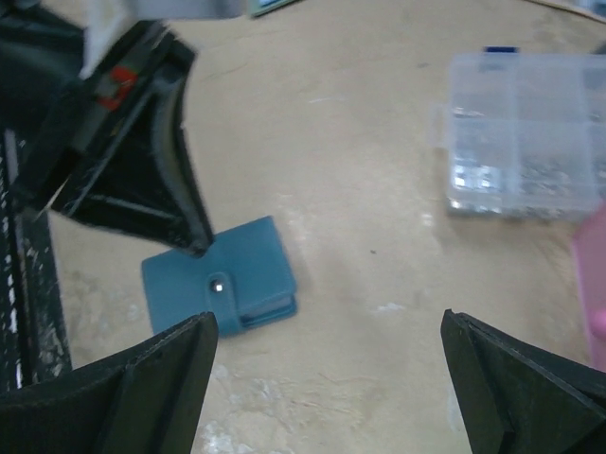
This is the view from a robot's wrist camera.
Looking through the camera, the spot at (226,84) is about 42 centimetres away.
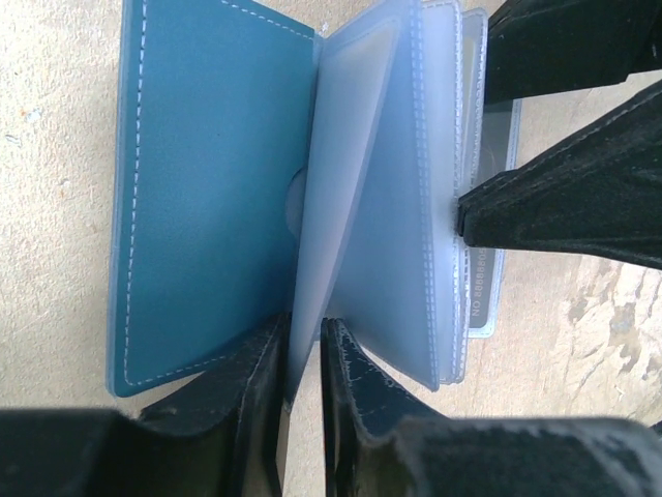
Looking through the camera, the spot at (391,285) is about 12 centimetres away.
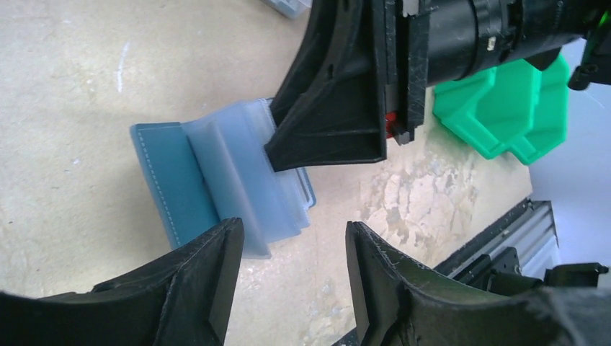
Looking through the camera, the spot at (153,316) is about 6 centimetres away.
